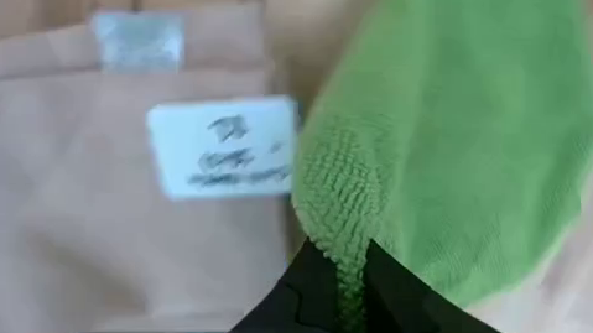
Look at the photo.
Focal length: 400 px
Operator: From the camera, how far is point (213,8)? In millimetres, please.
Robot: 146 millimetres
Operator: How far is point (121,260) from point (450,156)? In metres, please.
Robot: 0.148 metres
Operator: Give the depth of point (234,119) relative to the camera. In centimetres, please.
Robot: 13.7 centimetres
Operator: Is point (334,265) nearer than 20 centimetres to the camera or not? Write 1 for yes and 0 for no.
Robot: 1
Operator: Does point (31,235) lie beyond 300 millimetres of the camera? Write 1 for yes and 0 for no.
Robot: 0
